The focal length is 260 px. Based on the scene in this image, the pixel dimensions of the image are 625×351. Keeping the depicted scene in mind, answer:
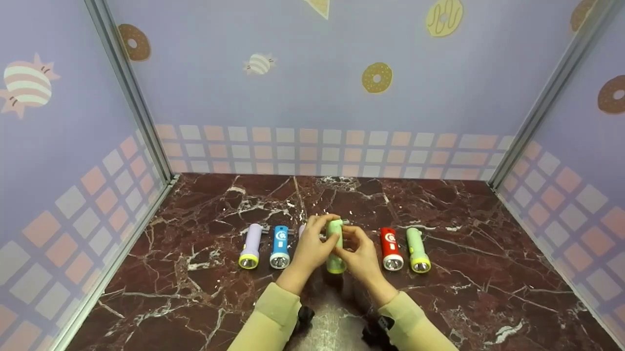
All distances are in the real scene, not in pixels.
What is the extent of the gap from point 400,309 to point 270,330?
238mm

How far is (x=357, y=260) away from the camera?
1.731 feet

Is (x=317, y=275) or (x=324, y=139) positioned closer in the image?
(x=317, y=275)

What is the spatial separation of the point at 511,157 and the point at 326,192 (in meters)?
0.649

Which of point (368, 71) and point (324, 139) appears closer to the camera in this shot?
point (368, 71)

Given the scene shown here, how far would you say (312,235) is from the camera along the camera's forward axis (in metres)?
0.527

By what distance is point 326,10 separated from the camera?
63.7 centimetres

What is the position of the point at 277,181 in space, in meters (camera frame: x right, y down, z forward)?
(-0.131, 0.004, 0.895)

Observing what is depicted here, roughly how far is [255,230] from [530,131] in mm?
891

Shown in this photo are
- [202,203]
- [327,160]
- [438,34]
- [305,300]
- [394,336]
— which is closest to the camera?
[394,336]

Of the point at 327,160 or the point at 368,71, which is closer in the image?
the point at 368,71

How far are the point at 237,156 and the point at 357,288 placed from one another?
23.10 inches

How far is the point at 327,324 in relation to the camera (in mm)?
539

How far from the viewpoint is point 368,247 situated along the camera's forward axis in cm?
54.0

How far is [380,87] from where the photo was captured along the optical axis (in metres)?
0.754

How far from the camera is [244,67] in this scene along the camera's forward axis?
0.719 metres

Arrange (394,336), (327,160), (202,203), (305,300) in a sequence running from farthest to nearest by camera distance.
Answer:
(327,160) → (202,203) → (305,300) → (394,336)

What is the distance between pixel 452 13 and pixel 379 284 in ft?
2.220

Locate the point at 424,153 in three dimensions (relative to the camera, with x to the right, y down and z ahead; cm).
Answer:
(38.6, -9.6, 90.2)

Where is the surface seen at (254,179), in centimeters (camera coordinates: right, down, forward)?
(-21.2, -0.5, 90.3)

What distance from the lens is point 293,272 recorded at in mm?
494

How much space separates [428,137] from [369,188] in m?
0.262

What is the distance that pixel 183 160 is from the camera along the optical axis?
90.9cm
